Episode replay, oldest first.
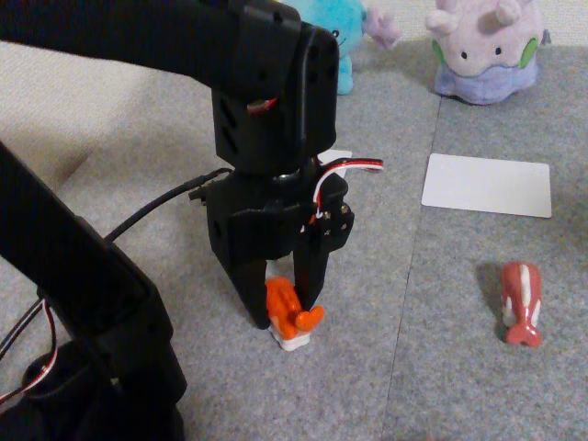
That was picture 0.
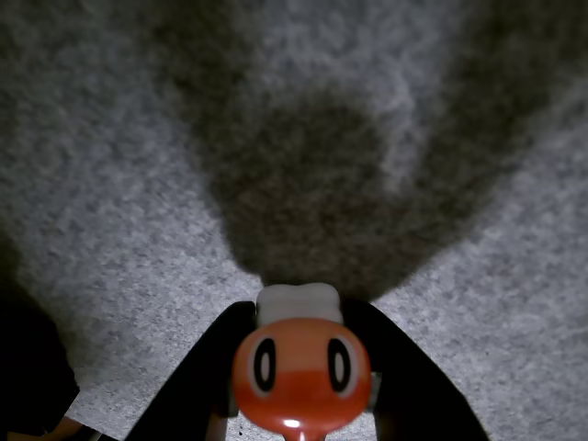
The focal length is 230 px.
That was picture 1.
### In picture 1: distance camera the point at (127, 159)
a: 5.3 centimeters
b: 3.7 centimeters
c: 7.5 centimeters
c: 7.5 centimeters

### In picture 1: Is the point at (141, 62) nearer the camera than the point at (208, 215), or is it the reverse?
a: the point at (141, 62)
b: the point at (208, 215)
a: the point at (141, 62)

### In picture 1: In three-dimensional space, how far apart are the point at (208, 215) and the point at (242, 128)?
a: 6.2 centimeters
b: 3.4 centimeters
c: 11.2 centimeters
b: 3.4 centimeters

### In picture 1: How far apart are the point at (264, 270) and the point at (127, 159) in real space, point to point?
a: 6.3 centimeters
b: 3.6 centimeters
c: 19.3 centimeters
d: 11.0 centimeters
a: 6.3 centimeters

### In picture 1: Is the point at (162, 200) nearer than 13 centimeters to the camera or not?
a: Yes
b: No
a: Yes

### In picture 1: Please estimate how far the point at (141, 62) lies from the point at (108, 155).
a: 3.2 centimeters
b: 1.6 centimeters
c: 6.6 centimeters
a: 3.2 centimeters

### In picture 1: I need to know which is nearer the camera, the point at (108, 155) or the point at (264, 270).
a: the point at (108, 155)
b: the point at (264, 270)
a: the point at (108, 155)

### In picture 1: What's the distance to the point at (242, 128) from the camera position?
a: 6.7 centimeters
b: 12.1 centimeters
a: 6.7 centimeters

